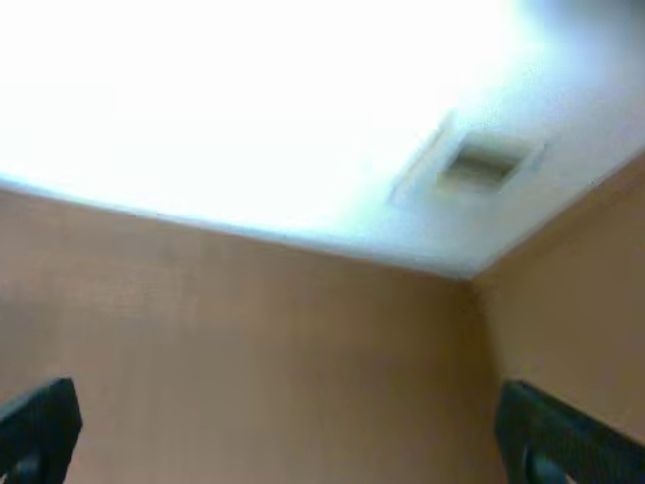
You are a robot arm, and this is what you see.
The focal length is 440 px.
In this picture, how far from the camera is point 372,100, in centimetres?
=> 43.4 centimetres
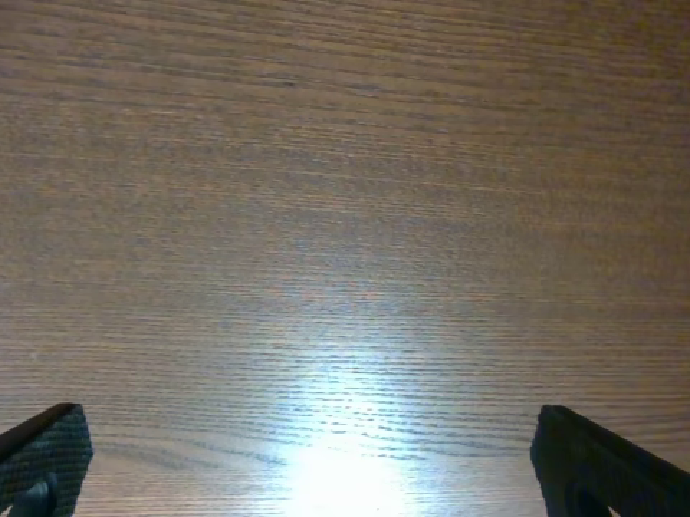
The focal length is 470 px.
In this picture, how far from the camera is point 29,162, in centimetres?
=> 17.0 centimetres
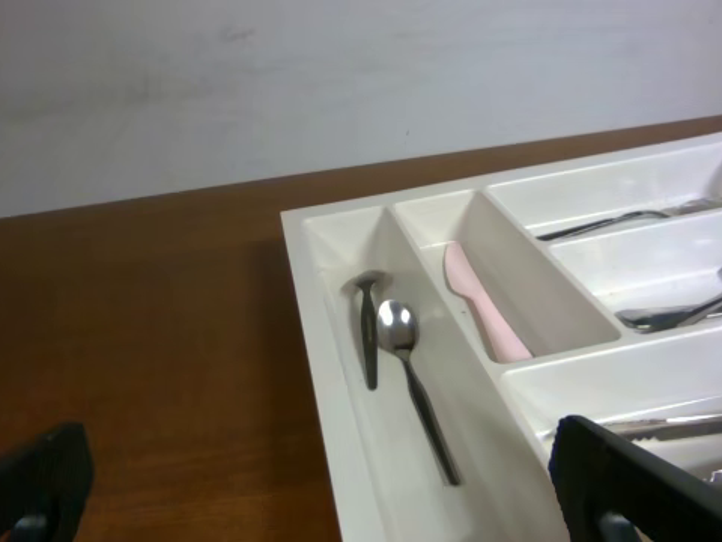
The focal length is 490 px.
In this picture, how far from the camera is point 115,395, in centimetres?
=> 32.9 centimetres
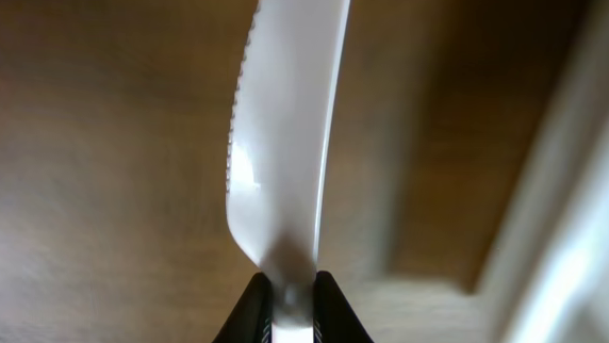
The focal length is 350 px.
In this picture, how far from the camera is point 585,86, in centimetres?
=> 15.7 centimetres
